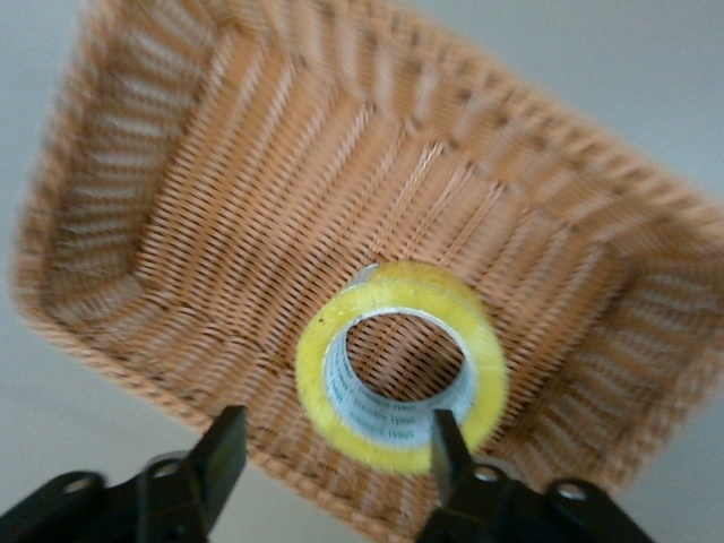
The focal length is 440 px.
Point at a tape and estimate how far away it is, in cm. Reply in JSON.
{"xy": [380, 430], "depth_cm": 25.6}
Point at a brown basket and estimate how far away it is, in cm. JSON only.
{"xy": [247, 152], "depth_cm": 27.1}
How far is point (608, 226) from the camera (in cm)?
23.9
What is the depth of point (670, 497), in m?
0.296
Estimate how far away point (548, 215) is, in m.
0.257
